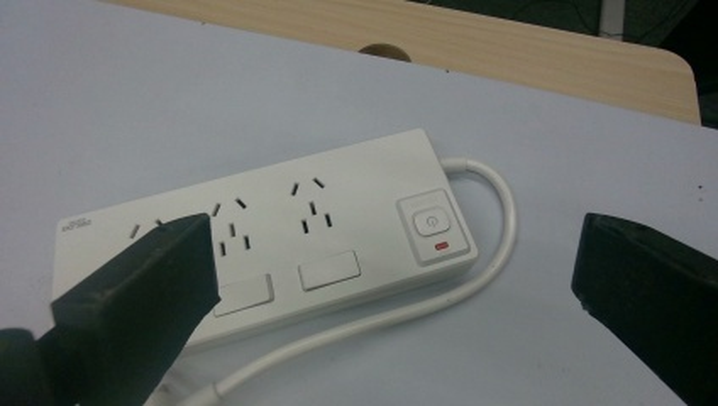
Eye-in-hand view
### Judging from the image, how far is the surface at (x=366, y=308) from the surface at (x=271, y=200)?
~78 mm

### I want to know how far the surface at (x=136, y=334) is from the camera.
I'd say 64 mm.

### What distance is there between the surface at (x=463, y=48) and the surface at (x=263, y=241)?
Roughly 238 mm in a straight line.

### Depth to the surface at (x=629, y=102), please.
Depth: 286 mm.

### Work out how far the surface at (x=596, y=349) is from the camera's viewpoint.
Approximately 189 mm.

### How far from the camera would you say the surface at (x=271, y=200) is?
202 mm or so.

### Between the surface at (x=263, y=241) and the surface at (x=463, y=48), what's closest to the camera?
the surface at (x=263, y=241)

